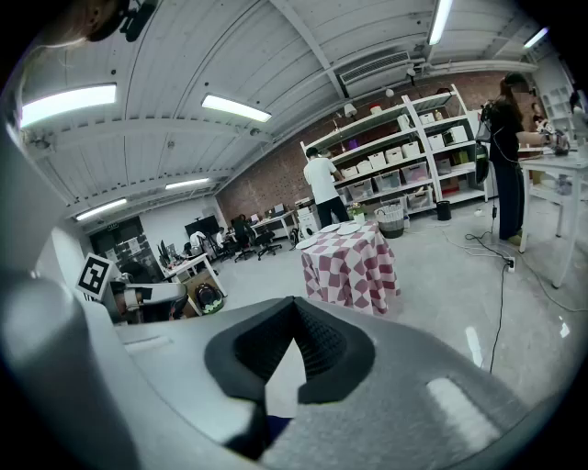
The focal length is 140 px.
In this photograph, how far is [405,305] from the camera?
0.795m

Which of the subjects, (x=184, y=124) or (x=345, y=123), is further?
(x=345, y=123)

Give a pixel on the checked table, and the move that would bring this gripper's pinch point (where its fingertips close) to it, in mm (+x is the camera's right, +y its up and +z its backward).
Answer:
(355,266), offset (303, -126, -533)

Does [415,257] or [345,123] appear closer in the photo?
[415,257]

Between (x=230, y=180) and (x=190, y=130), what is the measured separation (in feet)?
9.164

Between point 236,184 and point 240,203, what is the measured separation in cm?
67.5

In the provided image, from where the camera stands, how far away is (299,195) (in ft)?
11.391

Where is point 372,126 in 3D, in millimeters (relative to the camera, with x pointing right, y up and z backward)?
(1474, 1973, -2070)

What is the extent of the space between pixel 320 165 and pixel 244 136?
1.889 metres

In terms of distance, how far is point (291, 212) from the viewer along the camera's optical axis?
11.582 feet

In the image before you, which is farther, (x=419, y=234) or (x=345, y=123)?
(x=345, y=123)

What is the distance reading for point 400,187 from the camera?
5.980 ft

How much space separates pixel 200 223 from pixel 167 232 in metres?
1.193

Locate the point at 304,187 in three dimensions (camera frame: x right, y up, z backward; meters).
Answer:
(0.243, 1.047, -3.334)

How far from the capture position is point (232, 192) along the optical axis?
4.635 metres

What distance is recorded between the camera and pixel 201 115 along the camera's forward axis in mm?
1598

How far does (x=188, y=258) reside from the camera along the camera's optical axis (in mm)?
1787

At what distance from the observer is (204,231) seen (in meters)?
4.455
